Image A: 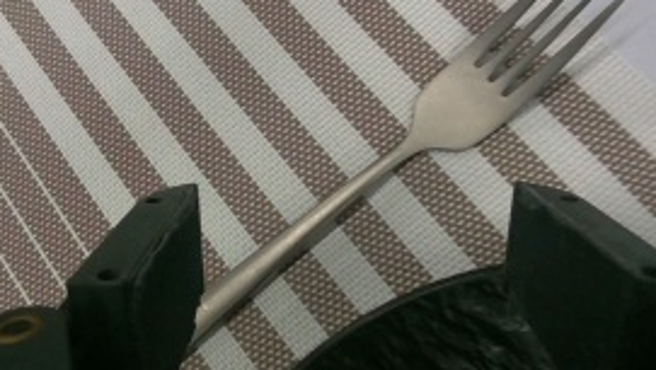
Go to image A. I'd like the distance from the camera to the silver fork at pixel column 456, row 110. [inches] 6.2 in
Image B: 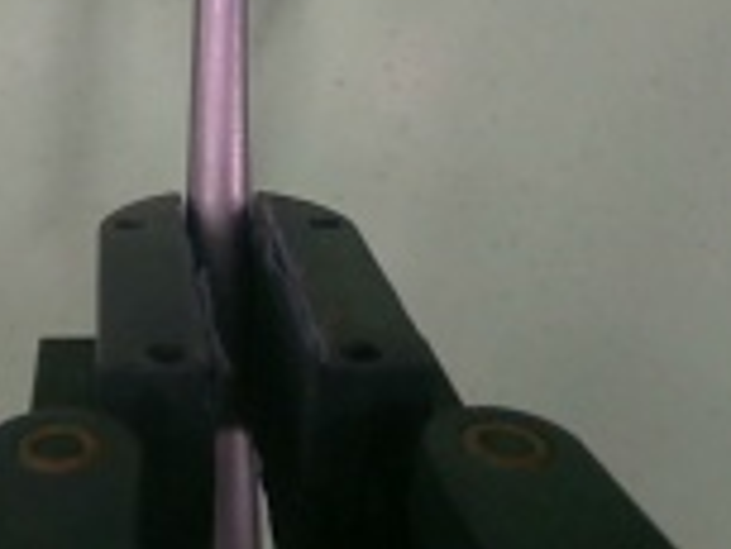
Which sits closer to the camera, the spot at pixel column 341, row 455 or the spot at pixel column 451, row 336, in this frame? the spot at pixel column 341, row 455
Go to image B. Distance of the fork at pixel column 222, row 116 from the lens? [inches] 3.8 in
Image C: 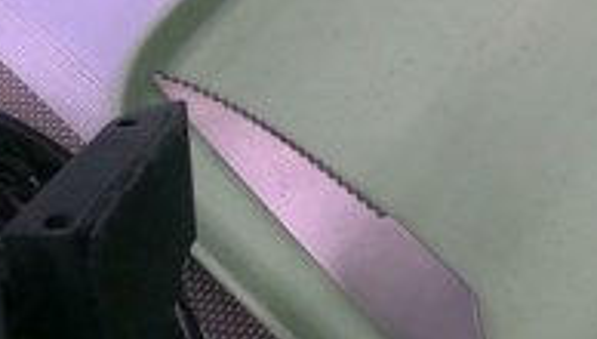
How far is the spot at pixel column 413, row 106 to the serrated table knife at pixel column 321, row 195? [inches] 1.3 in
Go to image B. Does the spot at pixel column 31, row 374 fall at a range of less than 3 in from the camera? no
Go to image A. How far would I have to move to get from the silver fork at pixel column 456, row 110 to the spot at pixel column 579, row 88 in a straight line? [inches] 1.4 in
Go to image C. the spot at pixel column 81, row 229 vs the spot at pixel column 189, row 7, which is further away the spot at pixel column 189, row 7
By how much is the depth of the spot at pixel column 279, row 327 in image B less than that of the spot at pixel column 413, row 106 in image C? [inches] 3.4 in
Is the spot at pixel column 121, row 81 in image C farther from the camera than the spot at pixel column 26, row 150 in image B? yes
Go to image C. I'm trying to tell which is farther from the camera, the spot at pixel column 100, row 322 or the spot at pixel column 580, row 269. the spot at pixel column 580, row 269
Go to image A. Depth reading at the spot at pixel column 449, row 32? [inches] 6.4 in
